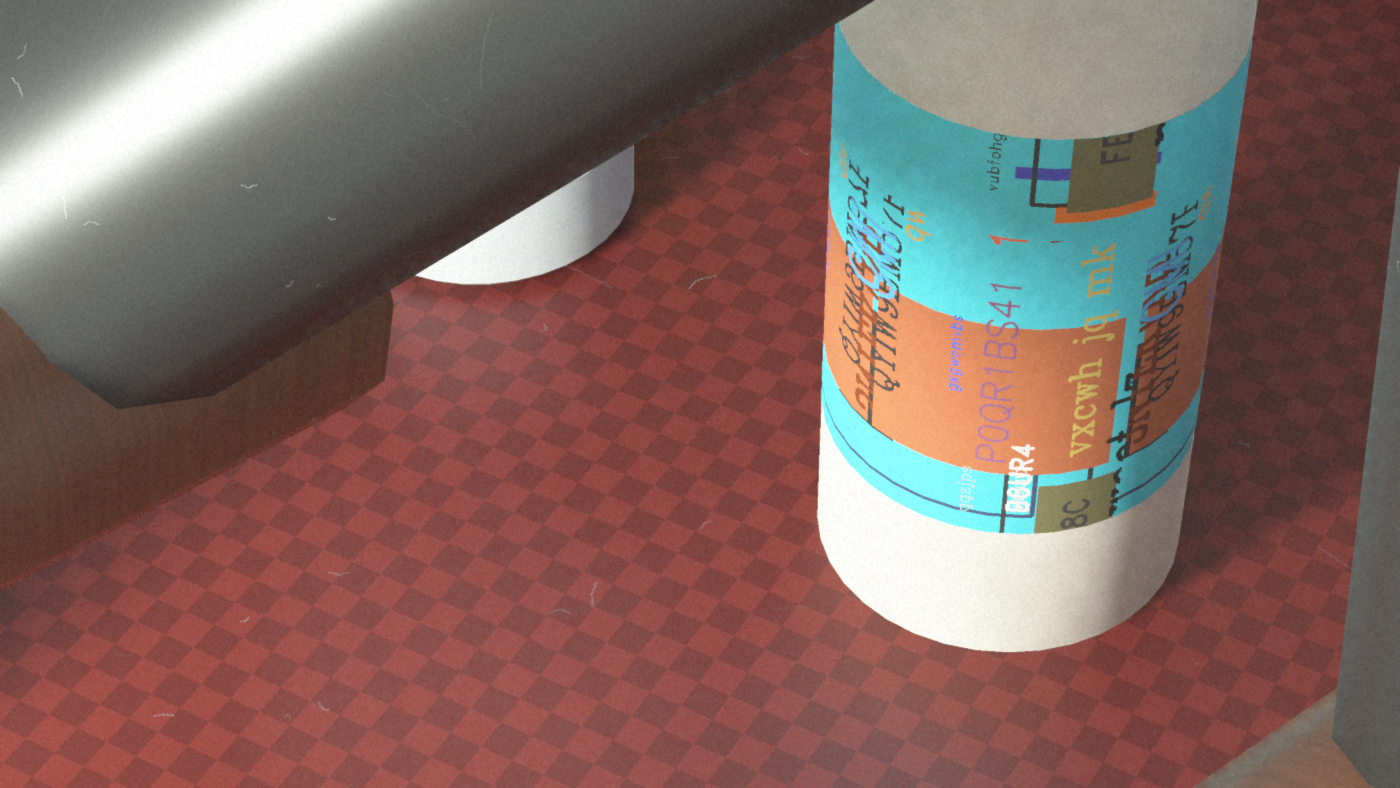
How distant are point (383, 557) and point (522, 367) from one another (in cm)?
7.4

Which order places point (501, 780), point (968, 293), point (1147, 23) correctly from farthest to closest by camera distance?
point (501, 780) → point (968, 293) → point (1147, 23)

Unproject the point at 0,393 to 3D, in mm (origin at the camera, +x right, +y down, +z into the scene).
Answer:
(-98, 0, 462)

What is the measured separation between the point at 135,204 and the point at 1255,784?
197mm

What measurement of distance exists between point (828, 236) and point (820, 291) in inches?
4.91

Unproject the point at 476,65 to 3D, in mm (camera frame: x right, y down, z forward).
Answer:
(-29, -42, 421)

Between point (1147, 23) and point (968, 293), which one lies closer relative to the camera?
point (1147, 23)

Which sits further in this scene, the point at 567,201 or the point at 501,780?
the point at 567,201

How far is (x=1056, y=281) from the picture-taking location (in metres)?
0.692

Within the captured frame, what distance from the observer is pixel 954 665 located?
0.769 metres

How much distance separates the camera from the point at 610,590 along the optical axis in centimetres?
78.6

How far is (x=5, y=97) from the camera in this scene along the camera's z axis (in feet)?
1.488

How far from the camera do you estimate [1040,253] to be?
2.251 feet

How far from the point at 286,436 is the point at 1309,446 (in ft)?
1.219

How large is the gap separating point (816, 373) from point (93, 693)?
0.661 ft

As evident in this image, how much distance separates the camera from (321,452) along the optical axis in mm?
820

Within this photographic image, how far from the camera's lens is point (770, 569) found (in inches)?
31.15

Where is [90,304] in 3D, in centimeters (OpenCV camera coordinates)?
(-8.5, -1.2, 45.8)

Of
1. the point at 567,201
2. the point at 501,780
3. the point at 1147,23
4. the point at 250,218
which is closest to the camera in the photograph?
the point at 250,218

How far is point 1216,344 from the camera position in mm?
849

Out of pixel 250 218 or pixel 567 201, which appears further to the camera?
pixel 567 201

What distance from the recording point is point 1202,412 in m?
0.830

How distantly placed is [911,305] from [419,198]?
281 millimetres
